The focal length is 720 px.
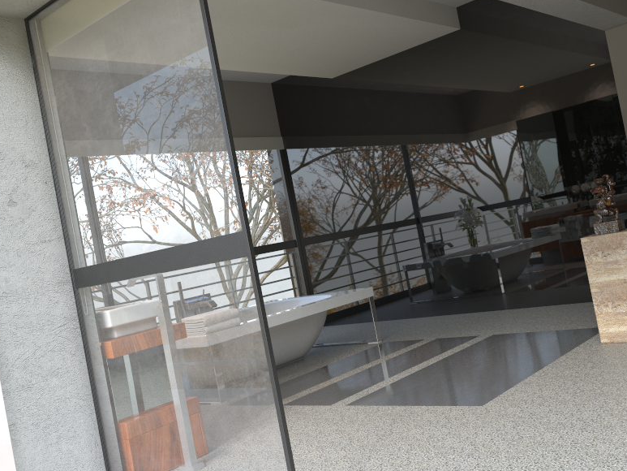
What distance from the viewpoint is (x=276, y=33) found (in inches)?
238

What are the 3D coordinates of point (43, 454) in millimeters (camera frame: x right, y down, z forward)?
(-1199, 971, 3293)

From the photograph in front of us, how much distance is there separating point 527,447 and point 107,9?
373 cm

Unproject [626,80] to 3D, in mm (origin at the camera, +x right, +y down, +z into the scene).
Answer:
(2660, -1313, 5954)

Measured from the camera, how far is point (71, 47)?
195 inches

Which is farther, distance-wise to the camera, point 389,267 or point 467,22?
point 389,267

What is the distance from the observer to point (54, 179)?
350 cm

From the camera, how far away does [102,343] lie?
258cm

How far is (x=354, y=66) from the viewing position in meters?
7.73

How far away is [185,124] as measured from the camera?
13.2ft

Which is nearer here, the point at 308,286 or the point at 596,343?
the point at 596,343

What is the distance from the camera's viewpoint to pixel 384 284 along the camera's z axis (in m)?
7.93

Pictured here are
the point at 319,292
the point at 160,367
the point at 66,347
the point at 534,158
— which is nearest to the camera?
the point at 160,367

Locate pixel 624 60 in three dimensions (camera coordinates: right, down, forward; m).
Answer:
(2.64, -1.48, 5.95)

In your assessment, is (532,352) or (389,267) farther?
(389,267)

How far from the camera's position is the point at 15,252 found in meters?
3.33

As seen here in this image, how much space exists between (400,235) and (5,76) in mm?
4965

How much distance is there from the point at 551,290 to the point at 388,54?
9.57 feet

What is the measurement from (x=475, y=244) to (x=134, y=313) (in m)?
5.16

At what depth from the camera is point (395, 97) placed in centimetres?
754

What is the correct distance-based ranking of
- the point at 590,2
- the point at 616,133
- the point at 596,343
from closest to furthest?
the point at 596,343 < the point at 590,2 < the point at 616,133

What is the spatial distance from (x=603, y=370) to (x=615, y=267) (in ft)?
2.74

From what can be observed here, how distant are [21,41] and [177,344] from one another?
7.36 feet
